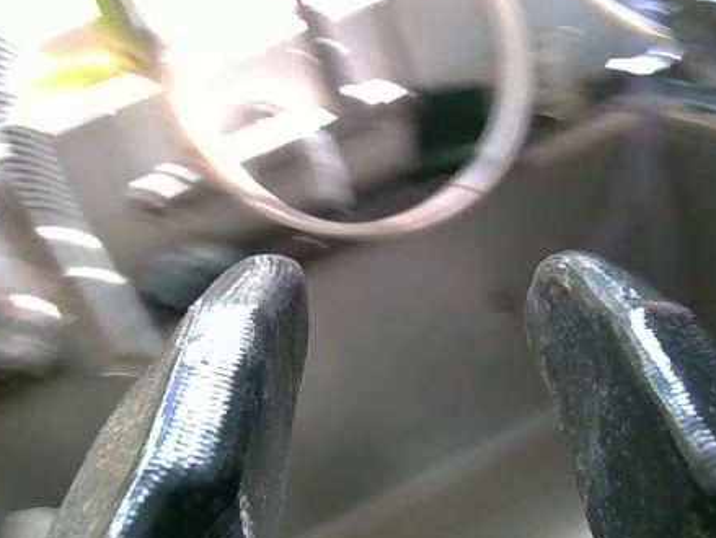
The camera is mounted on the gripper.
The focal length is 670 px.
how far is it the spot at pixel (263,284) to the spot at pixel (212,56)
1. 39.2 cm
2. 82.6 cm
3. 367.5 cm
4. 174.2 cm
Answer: 1. 39.2 cm
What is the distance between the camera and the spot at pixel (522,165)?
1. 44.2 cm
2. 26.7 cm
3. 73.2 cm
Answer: 1. 44.2 cm
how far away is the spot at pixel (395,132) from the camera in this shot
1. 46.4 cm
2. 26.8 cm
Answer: 1. 46.4 cm
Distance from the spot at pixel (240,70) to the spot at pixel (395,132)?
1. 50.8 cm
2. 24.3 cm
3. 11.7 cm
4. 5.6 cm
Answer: 3. 11.7 cm
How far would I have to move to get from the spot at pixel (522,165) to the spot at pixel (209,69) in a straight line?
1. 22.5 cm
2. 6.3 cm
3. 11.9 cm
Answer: 1. 22.5 cm
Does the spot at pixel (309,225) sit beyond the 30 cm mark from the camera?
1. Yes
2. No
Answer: 1. Yes
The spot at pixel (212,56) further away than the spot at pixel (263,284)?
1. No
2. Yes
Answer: 2. Yes
